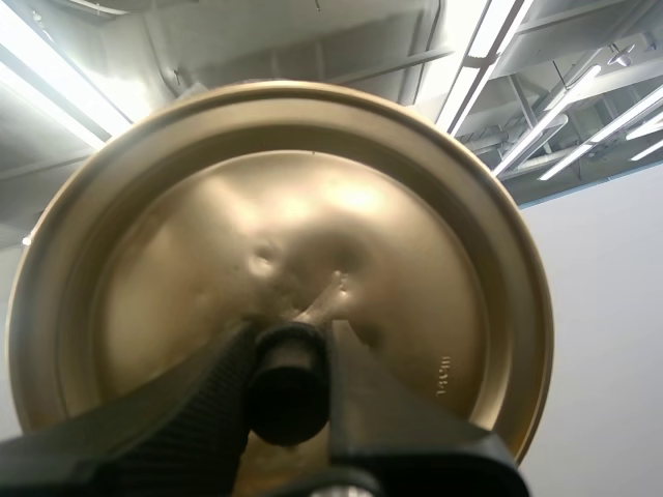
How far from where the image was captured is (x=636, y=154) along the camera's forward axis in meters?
4.090

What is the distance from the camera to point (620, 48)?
2.771 m

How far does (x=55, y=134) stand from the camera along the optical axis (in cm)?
192.3

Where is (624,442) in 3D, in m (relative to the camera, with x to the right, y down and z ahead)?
(0.342, 0.234, 0.478)

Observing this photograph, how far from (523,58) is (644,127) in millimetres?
2260

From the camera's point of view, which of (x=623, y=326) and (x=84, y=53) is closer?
(x=623, y=326)

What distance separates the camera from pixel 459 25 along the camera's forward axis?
2.027 metres

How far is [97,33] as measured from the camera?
164.6 centimetres

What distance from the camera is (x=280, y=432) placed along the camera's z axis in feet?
0.367

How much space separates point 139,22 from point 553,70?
2.919 meters

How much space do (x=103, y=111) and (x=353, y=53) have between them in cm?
118.6

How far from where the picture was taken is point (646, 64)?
9.163 ft

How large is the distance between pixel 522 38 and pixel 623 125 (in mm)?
1860

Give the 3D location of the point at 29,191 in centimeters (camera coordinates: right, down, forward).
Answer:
(-179.2, -32.7, 231.0)

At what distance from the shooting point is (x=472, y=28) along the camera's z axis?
2.050 m

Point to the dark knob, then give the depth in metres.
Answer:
[288,388], 0.111 metres

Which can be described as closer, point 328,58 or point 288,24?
point 288,24

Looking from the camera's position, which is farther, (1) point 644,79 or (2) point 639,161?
(2) point 639,161

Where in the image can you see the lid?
(312, 207)
